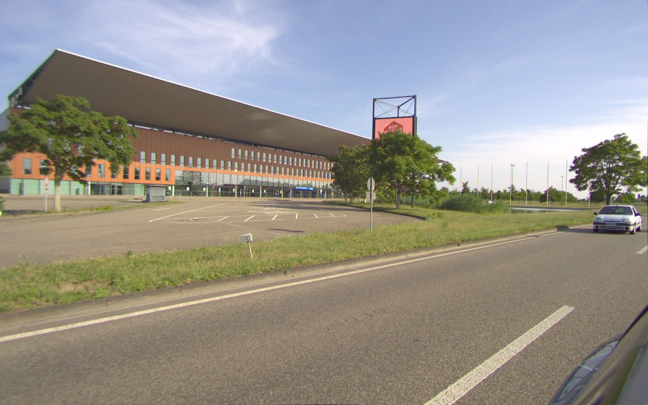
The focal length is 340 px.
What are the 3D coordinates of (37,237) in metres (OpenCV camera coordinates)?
(-10.01, 1.32, 11.88)

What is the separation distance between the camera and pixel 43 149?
2650 centimetres

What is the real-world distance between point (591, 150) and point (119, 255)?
242 ft

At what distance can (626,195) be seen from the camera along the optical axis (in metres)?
55.8

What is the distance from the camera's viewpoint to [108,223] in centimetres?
1618

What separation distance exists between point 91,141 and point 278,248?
21.6 metres

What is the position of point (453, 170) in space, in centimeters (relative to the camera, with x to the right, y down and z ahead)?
(1500, -299, 3751)

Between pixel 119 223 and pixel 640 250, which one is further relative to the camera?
pixel 119 223

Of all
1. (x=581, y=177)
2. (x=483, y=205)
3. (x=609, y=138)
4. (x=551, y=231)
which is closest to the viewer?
(x=551, y=231)

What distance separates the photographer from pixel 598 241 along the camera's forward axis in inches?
484

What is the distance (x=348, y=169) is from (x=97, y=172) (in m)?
57.7

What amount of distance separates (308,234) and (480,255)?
5.90 m

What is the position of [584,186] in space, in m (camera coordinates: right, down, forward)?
(47.07, -2.01, 59.67)

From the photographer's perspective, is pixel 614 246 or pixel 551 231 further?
pixel 551 231

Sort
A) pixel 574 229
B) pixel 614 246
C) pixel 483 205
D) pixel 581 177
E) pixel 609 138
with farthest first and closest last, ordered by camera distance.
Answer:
pixel 581 177 → pixel 609 138 → pixel 483 205 → pixel 574 229 → pixel 614 246

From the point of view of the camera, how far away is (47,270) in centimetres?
605

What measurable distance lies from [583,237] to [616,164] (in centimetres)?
5782

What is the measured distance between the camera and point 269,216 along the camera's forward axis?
2252cm

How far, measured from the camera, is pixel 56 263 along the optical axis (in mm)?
6617

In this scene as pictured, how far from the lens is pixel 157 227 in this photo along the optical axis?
49.5 feet

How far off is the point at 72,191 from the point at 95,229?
2882 inches

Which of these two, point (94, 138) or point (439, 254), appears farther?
point (94, 138)

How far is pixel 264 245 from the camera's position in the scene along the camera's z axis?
956 centimetres
